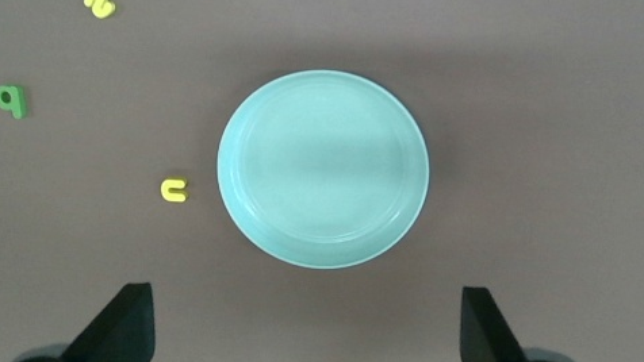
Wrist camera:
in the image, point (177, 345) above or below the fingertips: Below.
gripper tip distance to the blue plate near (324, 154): 0.344 m.
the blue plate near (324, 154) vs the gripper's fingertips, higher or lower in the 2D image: Higher.
